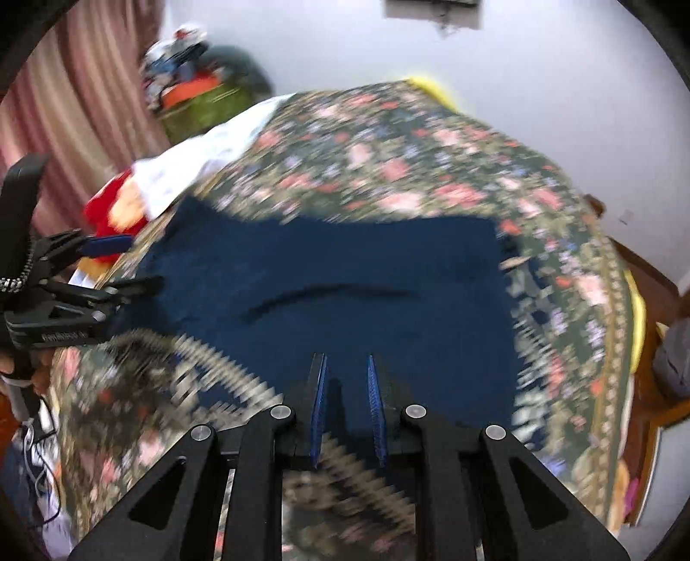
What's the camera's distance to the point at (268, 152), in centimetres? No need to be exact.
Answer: 43 centimetres
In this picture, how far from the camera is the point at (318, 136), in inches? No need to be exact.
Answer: 17 inches
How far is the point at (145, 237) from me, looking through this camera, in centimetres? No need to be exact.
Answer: 34 centimetres
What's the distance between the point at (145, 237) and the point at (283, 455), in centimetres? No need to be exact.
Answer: 44 centimetres
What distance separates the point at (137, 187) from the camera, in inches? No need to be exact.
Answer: 16 inches
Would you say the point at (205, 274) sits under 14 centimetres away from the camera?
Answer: no
